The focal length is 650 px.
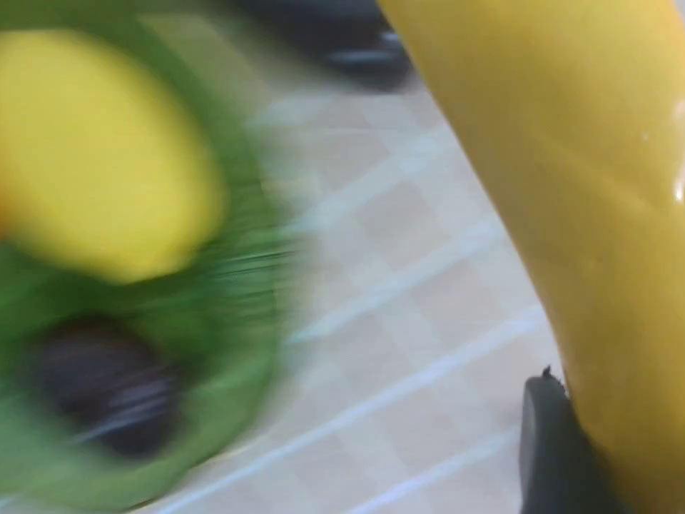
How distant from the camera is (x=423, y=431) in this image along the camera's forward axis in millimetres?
286

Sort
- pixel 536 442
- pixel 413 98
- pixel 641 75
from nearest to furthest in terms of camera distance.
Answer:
pixel 641 75 < pixel 536 442 < pixel 413 98

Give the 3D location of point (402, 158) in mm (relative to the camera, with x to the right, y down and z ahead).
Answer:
(25, -41, 267)

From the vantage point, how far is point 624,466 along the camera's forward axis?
0.082 metres

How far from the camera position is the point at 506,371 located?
27.5 cm

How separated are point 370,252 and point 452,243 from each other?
0.035 meters

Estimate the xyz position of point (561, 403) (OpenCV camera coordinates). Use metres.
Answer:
(0.033, 0.022, 0.096)

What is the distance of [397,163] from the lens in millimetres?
268

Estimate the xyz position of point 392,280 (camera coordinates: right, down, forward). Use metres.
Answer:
(0.022, 0.010, 0.278)

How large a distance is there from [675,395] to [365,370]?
0.216 metres

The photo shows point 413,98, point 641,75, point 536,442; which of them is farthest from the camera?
point 413,98

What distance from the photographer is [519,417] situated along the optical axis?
0.278 m

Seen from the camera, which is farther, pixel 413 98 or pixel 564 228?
pixel 413 98

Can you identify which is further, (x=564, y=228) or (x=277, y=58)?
(x=277, y=58)

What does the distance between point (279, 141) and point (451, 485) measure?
17.0 centimetres

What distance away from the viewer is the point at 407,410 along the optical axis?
28.6 cm

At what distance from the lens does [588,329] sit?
0.260 ft

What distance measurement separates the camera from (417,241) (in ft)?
0.895

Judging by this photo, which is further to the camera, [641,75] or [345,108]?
[345,108]

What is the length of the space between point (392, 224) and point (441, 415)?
88 millimetres

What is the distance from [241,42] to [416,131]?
79mm

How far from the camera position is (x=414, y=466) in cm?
29.0

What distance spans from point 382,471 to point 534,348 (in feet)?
0.293
